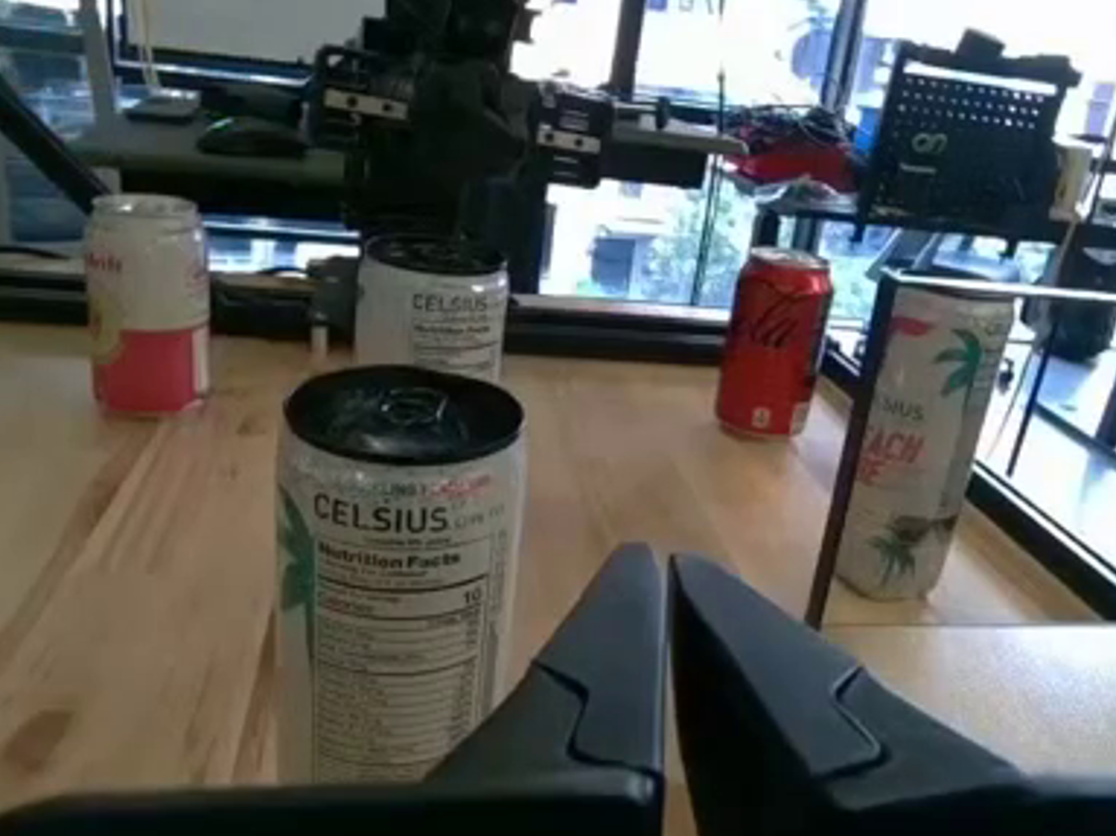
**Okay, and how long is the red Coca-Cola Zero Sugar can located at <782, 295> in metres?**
0.124 meters

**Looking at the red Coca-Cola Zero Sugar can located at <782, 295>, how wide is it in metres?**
0.061 meters

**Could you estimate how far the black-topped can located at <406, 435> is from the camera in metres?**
0.201 meters

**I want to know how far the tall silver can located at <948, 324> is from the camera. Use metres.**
0.422 meters

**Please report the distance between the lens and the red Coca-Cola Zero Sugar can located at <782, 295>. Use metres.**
0.610 meters

